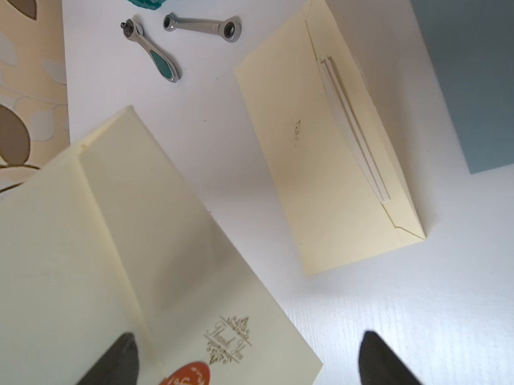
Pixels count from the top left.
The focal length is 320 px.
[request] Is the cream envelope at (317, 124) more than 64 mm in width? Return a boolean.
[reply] True
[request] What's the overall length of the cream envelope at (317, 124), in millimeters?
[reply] Approximately 217 mm
